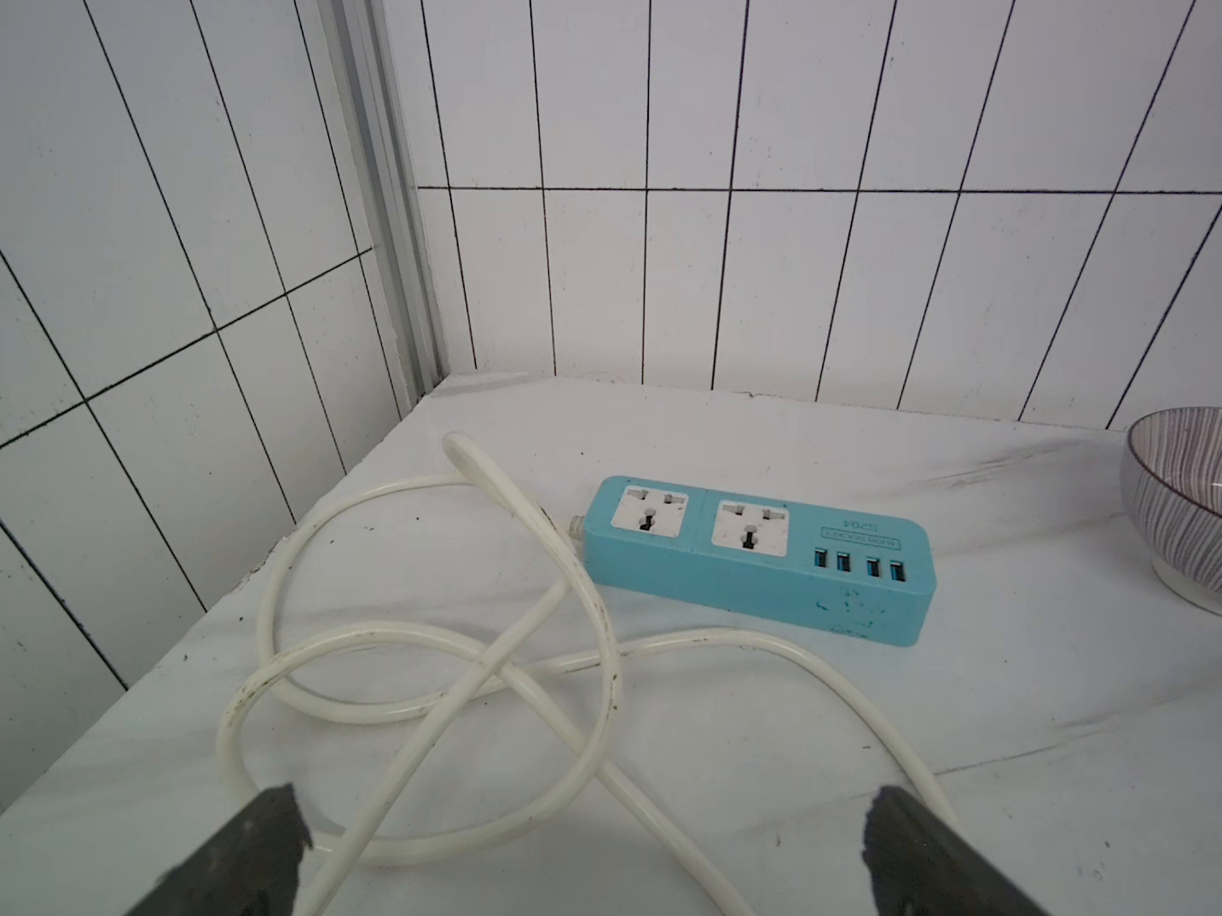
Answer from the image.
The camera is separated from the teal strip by 25.2cm.
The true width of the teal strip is 5.5cm.
